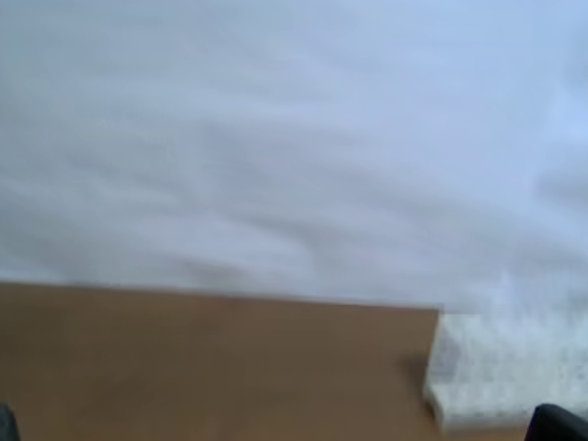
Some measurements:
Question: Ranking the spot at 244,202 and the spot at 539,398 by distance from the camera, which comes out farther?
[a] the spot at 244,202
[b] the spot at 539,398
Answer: [a]

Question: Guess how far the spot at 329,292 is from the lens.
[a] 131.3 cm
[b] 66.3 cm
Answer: [b]

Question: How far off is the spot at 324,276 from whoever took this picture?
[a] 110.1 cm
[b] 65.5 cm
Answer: [b]

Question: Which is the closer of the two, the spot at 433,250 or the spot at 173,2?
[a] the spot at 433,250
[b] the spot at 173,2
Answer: [b]

